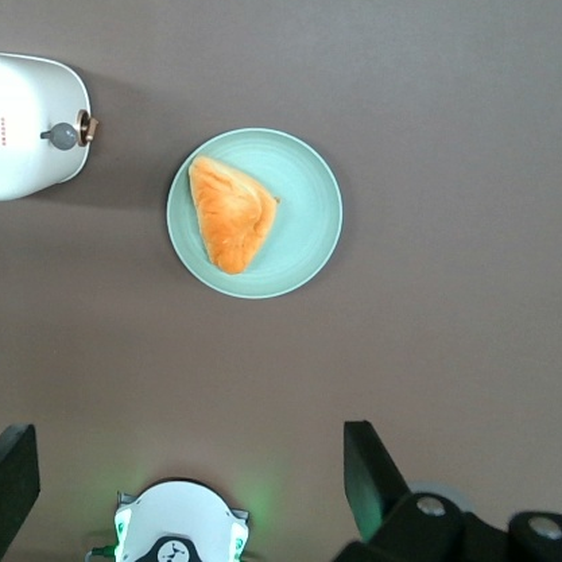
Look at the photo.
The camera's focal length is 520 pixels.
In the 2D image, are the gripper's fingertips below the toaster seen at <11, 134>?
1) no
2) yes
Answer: 2
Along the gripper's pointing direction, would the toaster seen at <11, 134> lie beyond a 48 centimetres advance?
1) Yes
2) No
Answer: 2
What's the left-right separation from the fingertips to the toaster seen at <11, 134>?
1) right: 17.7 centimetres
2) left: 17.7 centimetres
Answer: 2
